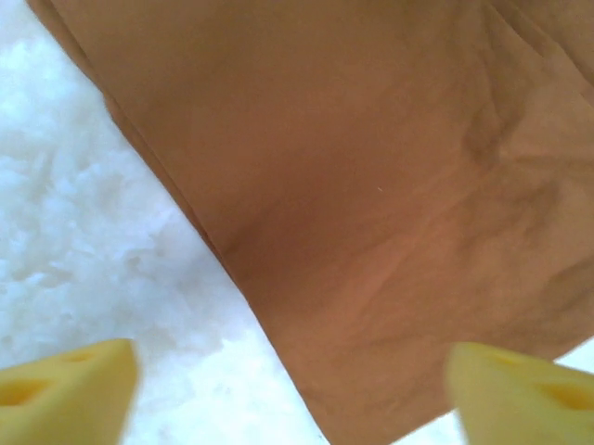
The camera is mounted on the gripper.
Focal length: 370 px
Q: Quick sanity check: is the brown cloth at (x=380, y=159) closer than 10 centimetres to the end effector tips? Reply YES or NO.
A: NO.
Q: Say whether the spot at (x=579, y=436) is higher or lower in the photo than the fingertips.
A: Lower.
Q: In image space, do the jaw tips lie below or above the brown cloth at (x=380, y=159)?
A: Below.
